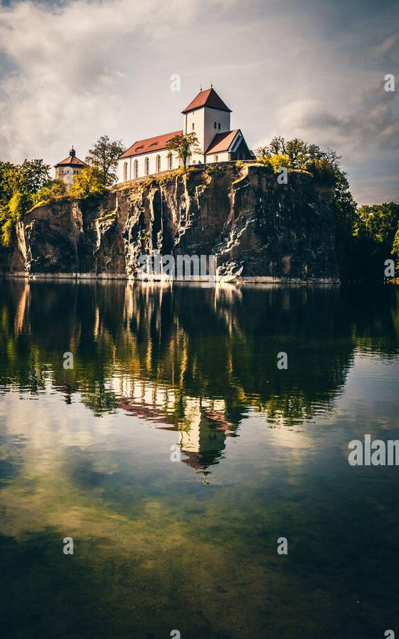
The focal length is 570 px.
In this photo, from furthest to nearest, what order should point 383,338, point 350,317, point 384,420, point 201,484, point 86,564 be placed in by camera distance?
point 350,317
point 383,338
point 384,420
point 201,484
point 86,564

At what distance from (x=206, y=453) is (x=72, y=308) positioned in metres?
44.7

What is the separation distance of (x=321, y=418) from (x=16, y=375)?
13214mm

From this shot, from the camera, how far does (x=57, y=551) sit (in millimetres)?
10096

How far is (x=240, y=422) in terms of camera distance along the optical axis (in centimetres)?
1844

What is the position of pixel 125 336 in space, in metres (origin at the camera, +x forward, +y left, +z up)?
(37.69, 4.91, -1.16)

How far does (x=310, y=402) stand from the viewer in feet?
70.3

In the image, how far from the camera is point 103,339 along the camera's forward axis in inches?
1418

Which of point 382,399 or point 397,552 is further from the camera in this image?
point 382,399

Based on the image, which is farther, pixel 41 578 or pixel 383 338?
pixel 383 338

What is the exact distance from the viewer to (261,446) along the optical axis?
16.2m

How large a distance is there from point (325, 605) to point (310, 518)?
3.07 metres

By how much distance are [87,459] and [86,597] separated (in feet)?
20.5

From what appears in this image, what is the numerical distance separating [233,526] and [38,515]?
392 centimetres

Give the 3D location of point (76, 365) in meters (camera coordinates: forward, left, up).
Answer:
(27.08, 5.89, -2.20)

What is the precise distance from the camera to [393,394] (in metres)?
23.1

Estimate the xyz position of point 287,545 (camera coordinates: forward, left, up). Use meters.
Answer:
(10.58, -1.59, -4.13)

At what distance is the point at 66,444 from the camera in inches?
629

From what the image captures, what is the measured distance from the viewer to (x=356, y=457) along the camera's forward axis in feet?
51.4

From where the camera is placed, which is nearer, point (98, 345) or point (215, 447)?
point (215, 447)

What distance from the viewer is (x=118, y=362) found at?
28.1m

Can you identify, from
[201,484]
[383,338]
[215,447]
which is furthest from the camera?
[383,338]

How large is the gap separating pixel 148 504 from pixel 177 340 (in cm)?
2456
